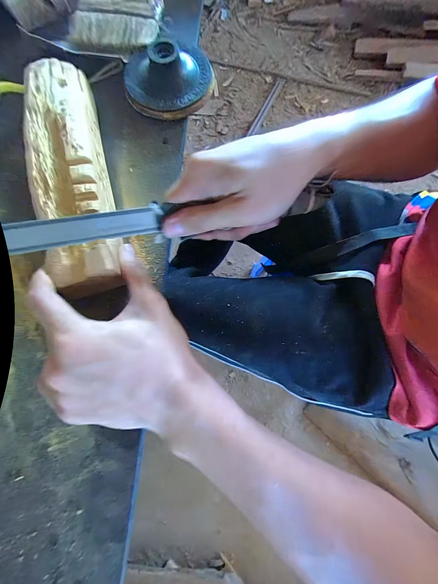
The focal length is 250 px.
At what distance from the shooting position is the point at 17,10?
25.7cm

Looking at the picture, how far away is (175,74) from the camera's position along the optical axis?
9.33 inches

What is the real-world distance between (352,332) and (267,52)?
1474mm

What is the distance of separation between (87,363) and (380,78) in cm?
163.2

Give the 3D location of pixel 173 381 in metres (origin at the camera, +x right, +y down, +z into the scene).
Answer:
(-0.030, 0.060, 0.164)

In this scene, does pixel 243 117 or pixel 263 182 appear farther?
pixel 243 117

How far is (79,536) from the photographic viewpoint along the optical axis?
185 mm

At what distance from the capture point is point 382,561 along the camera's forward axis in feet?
0.556

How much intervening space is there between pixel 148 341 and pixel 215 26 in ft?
5.640

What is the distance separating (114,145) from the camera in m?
0.246

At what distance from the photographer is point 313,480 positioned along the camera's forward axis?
6.83 inches

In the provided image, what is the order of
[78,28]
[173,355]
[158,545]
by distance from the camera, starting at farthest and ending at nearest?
1. [158,545]
2. [78,28]
3. [173,355]

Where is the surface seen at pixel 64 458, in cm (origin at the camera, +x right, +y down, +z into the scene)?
(-12.2, 13.1, 19.4)

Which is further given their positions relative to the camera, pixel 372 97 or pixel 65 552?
pixel 372 97

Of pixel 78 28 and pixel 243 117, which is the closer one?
pixel 78 28

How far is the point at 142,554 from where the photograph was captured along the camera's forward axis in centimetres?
76.8

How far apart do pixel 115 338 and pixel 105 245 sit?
0.237 feet

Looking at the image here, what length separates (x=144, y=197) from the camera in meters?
0.238

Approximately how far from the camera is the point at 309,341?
0.373 m

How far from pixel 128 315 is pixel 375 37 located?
5.737ft

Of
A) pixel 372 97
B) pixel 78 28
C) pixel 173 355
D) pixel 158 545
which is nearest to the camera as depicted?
pixel 173 355

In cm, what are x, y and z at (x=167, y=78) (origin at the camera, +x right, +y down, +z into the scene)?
(-4.9, -20.5, 23.7)
